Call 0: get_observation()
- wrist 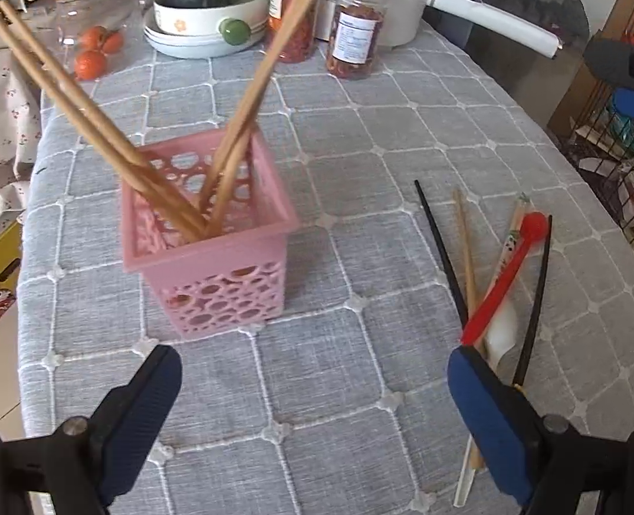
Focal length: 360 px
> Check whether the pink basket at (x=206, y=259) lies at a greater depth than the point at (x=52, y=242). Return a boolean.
False
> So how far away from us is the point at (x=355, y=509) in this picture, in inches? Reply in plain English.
Depth: 6.7 inches.
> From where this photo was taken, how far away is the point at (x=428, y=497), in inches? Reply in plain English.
Estimated at 6.9 inches.
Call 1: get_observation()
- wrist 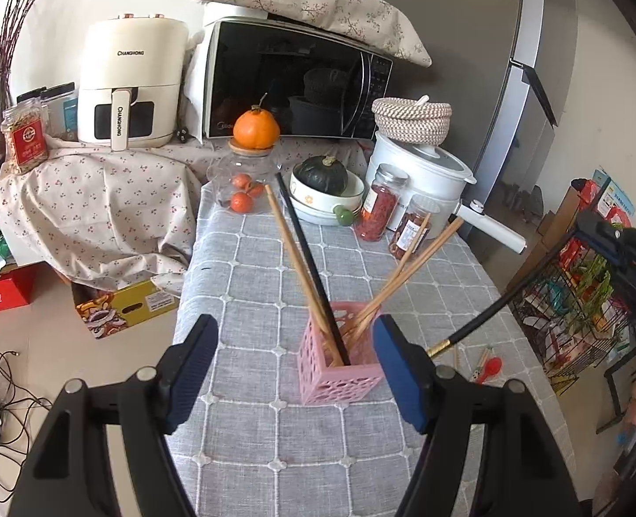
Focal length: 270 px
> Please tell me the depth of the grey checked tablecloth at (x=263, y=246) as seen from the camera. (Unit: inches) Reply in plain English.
Somewhere near 17.2 inches.
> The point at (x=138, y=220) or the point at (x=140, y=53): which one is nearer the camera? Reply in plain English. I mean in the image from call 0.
That would be the point at (x=138, y=220).
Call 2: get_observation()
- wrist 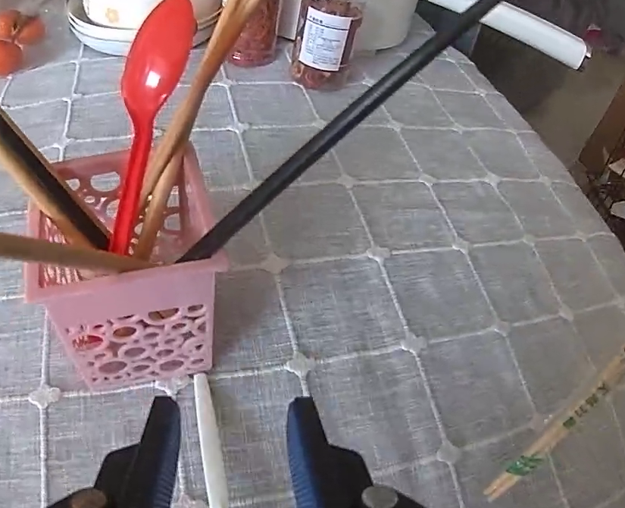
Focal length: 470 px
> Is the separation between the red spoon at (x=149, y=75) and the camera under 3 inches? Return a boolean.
False
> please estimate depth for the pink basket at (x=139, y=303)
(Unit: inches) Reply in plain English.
6.7 inches, roughly.
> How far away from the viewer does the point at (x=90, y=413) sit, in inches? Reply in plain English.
Somewhere near 8.3 inches.
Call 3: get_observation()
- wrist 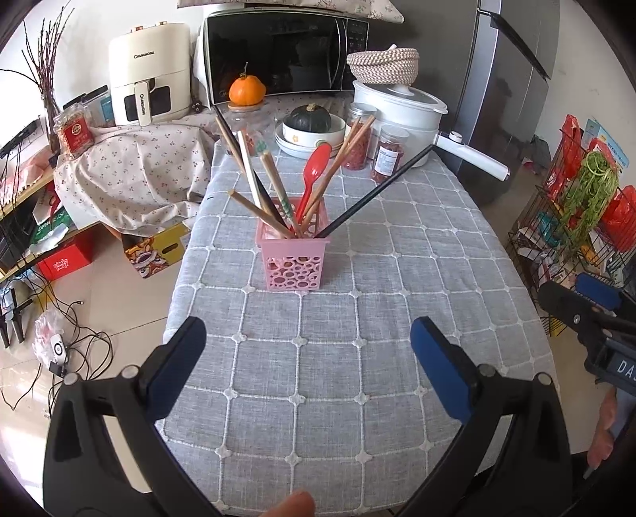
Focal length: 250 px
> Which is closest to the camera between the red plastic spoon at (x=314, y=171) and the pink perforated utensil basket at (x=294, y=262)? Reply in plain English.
Pretty sure it's the red plastic spoon.
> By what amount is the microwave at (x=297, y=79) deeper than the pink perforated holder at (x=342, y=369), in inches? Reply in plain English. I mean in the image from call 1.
10.6 inches behind.
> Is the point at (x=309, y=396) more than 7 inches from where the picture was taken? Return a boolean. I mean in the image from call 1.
True
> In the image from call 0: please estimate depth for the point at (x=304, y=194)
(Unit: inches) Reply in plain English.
Depth: 11.3 inches.
